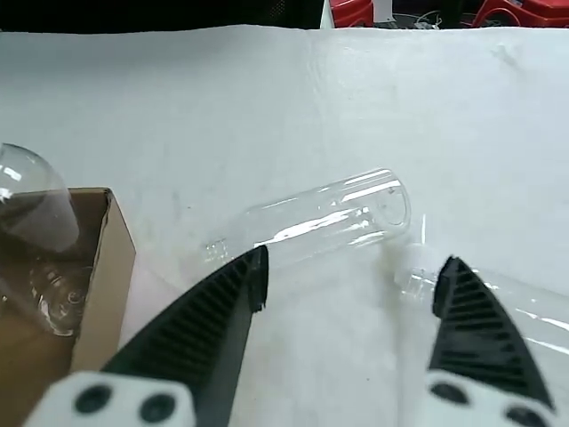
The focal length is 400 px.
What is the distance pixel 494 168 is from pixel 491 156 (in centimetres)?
1.3

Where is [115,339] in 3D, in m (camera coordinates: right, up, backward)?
(-0.083, -0.058, -0.187)

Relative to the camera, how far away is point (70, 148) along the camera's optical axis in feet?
0.919

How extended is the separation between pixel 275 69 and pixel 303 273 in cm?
20.2

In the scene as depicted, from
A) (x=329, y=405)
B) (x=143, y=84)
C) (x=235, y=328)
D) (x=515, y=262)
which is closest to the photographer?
(x=235, y=328)

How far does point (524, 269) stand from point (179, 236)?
0.655 ft

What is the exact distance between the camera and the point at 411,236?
24.2 centimetres

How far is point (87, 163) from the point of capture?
0.272 metres

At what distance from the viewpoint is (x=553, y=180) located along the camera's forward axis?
274 millimetres

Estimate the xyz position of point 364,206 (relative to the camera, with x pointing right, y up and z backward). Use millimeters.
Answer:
(45, 4, -255)

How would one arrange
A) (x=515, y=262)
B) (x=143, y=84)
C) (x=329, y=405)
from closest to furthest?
(x=329, y=405), (x=515, y=262), (x=143, y=84)

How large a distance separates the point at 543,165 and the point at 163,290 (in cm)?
26.5

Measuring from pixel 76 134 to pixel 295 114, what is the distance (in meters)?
0.160

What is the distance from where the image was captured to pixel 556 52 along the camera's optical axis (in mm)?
385

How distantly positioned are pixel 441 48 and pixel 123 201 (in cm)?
31.4

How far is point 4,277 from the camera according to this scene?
0.681 ft

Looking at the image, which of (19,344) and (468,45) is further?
(468,45)

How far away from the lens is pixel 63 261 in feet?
0.702

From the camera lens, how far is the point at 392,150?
0.288 meters

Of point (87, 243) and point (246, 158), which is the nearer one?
point (87, 243)

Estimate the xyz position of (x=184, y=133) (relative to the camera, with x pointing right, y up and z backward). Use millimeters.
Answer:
(-80, 58, -293)

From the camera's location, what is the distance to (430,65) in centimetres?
36.0

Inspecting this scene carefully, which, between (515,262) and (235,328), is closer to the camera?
(235,328)
